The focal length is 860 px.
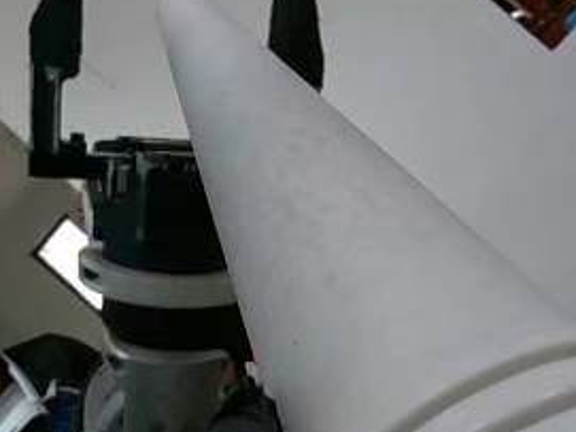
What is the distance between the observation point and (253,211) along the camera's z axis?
4.47 inches

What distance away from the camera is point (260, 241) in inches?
4.22

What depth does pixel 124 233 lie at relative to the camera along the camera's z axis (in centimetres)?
27.1

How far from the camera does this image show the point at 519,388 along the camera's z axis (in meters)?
0.068

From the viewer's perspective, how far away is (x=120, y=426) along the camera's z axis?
30.2 cm

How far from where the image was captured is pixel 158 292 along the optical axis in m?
0.271

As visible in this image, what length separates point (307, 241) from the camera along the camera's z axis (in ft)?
0.331

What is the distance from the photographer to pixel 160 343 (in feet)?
0.915

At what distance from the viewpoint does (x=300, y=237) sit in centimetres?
10.2
